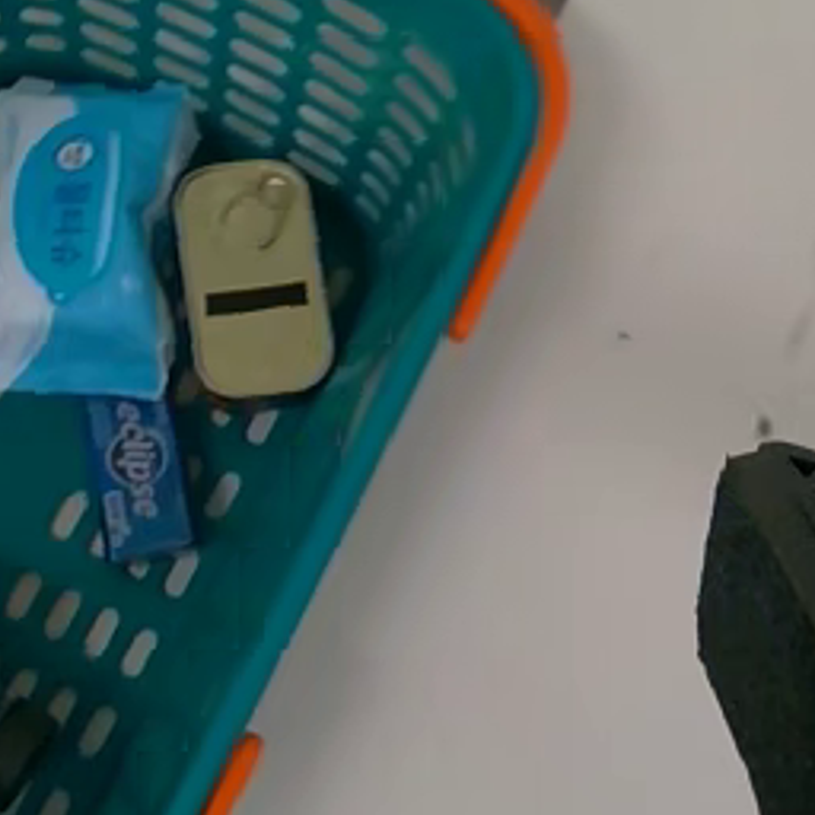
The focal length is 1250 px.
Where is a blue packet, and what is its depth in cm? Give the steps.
Position in the image: (68, 313)
Edge pixels: (60, 392), (93, 88)
Apparent size = √((93 - 60)² + (392 - 88)²) = 306 px
Real size ≈ 12.8 cm
Distance from the camera = focal length × real size / apparent size = 1250 × 12.8 / 306 = 52.3 cm
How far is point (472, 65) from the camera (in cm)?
42.2
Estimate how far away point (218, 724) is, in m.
0.318
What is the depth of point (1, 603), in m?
0.511
